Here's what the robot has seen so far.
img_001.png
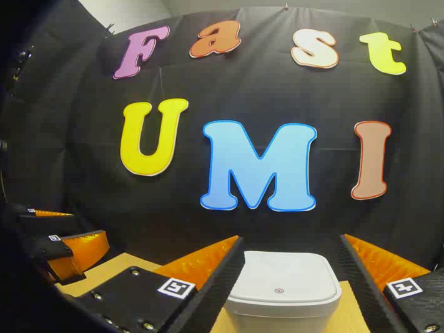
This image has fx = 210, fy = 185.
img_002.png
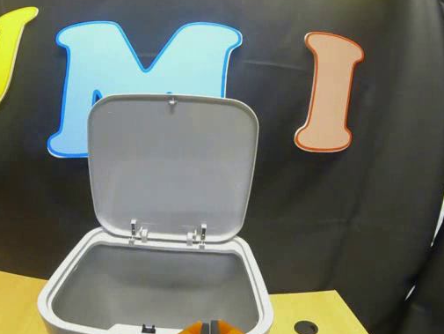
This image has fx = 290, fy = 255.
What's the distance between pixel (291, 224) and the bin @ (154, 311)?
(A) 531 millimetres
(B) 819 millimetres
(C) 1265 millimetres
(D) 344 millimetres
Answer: (D)
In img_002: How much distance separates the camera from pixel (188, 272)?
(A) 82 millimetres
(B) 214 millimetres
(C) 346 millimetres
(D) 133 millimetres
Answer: (C)
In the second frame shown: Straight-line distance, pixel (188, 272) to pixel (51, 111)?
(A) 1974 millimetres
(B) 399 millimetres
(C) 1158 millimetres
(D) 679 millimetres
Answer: (B)
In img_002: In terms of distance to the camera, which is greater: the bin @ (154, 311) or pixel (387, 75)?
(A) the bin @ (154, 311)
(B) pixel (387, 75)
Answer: (B)
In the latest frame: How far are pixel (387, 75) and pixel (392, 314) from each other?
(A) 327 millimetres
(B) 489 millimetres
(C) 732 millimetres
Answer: (C)
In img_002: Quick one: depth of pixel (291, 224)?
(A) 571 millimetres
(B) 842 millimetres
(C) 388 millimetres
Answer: (A)
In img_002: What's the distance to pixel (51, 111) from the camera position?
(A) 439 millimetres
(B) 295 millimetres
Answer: (A)
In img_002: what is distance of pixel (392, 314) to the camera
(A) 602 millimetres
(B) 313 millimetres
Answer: (A)
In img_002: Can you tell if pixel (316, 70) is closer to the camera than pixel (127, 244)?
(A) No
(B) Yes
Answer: (A)
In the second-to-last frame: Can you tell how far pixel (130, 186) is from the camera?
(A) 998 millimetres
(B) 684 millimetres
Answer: (B)
